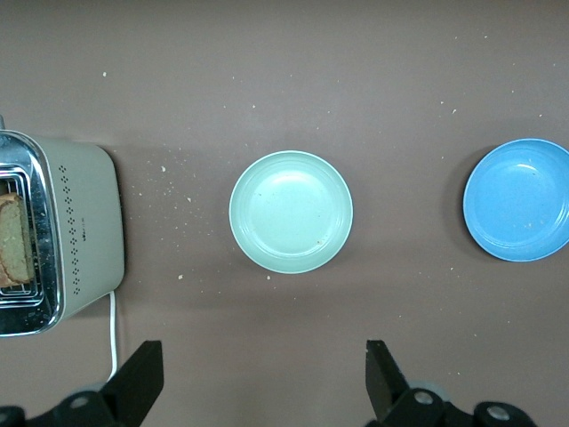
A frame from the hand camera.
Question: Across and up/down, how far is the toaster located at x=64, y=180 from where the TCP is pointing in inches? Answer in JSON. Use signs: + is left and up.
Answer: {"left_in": 10.6, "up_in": 3.4}

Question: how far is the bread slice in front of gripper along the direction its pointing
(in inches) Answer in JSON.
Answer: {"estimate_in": 8.9}

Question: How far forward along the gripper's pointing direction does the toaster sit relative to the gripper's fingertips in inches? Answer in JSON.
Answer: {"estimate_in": 10.7}

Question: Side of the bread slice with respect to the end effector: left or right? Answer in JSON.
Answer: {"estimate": "left"}

